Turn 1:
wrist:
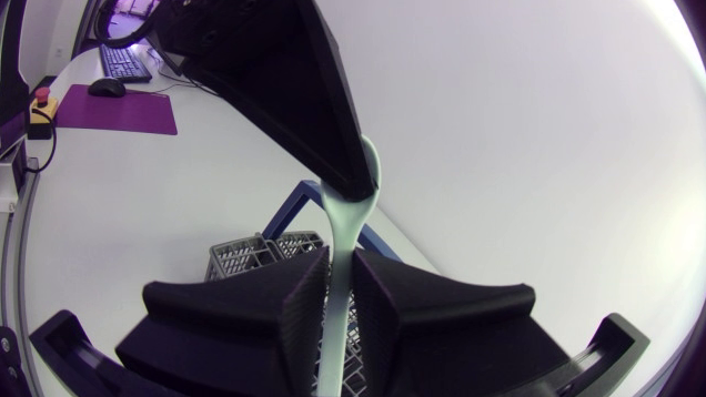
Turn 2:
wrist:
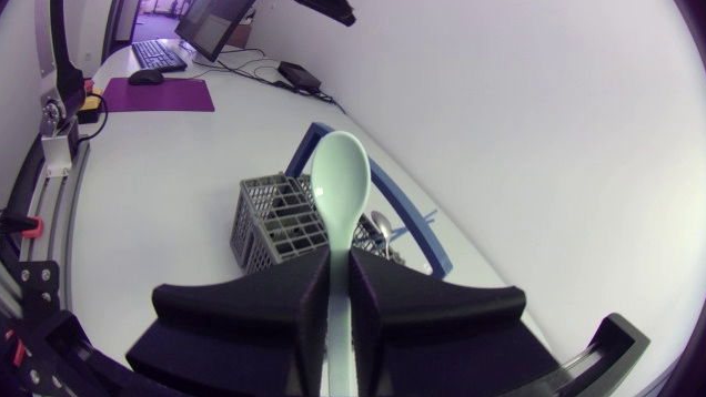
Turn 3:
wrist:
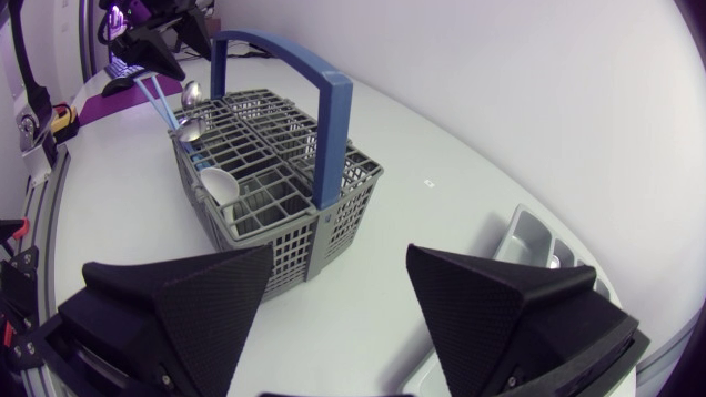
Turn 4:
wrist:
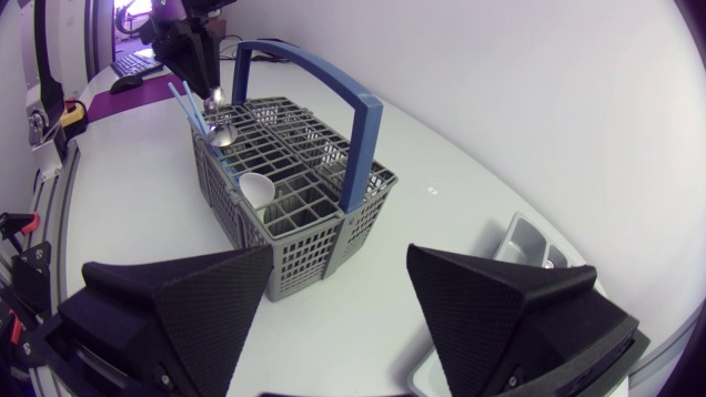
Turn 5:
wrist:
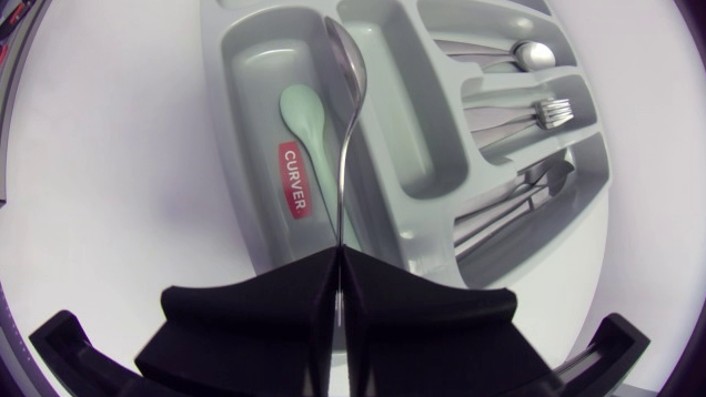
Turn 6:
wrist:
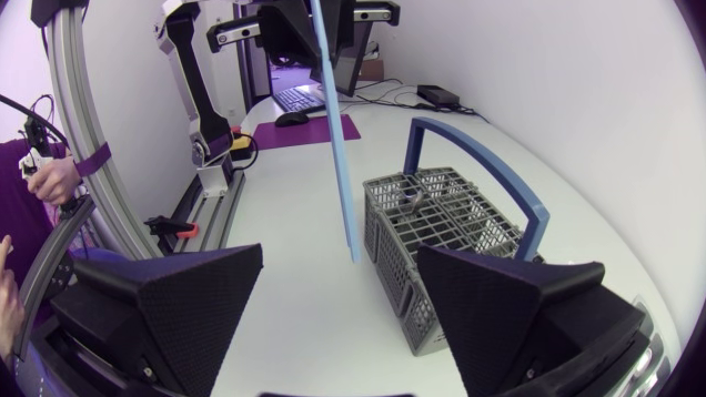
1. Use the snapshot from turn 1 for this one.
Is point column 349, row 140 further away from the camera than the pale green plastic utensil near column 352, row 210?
nope
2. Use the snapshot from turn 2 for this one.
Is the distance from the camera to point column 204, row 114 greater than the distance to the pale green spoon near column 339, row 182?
yep
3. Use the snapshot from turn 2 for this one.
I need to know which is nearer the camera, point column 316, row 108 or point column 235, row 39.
point column 316, row 108
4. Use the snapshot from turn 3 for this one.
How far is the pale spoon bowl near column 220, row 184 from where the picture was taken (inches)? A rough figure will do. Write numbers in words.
six inches
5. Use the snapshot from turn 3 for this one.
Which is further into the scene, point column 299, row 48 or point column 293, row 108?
point column 293, row 108
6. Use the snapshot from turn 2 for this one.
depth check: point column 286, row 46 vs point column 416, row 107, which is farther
point column 286, row 46
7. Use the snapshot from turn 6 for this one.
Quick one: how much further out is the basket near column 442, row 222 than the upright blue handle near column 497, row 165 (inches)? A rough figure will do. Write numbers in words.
three inches
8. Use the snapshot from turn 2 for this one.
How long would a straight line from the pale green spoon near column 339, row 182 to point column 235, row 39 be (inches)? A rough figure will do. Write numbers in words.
ninety inches
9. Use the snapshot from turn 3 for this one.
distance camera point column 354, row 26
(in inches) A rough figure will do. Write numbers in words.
twenty-nine inches
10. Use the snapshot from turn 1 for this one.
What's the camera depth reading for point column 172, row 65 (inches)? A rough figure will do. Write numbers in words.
twenty-three inches
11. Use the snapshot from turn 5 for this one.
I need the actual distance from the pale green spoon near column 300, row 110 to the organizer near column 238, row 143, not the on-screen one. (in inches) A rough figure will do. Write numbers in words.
two inches
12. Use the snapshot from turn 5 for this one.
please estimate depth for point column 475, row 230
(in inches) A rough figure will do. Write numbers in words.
seven inches
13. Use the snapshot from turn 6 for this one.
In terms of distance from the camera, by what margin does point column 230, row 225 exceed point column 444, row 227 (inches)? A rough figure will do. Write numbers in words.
seven inches
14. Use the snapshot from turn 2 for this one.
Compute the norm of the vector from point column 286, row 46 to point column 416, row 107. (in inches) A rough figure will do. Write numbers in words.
forty inches
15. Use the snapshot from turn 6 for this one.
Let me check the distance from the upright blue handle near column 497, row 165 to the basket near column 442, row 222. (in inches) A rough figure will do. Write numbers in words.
four inches
